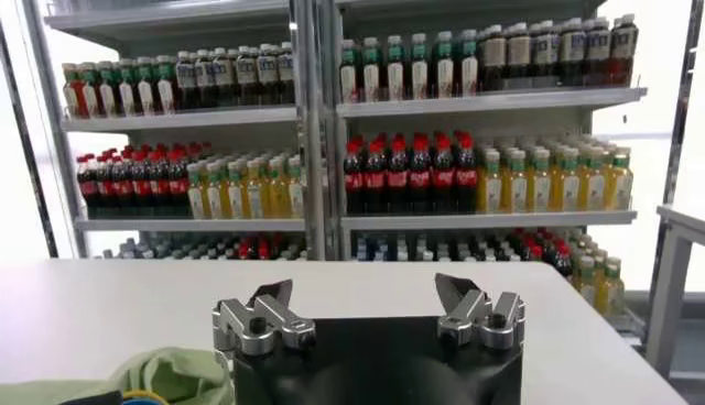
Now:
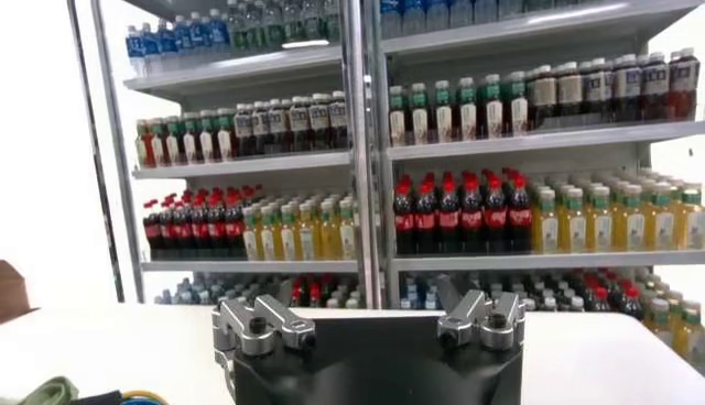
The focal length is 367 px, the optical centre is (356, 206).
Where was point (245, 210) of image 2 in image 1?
[189, 167]
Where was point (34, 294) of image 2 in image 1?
out of view
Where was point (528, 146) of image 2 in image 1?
[475, 108]
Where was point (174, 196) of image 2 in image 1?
[113, 151]
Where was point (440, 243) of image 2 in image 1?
[388, 203]
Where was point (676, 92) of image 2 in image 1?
[616, 59]
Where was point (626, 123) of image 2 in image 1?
[568, 88]
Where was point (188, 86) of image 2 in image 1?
[123, 29]
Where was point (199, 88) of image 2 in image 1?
[136, 32]
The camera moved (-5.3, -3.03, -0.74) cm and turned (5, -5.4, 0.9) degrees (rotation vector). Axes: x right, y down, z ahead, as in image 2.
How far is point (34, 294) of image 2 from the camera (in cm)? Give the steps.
Match in image 1: out of view, so can't triangulate
Depth by eye ≈ 250.6 cm
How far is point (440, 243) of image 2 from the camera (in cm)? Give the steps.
Match in image 1: (388, 203)
Lens distortion: small
Corrected for the turn = (388, 203) rotated by (-5, 5.4, -0.9) degrees = (424, 234)
Parallax in x = 424 − 440 = -16 px
Pixels from centre = 424 − 356 = 68 px
Depth = (focal length × move right − pixels from centre × move ahead) ÷ parallax = (367 × (-5.3) − 68 × (-0.74)) ÷ (-16) = (-1945.1 − (-50.32)) ÷ (-16) = -1894.78 ÷ (-16) = 118.4 cm
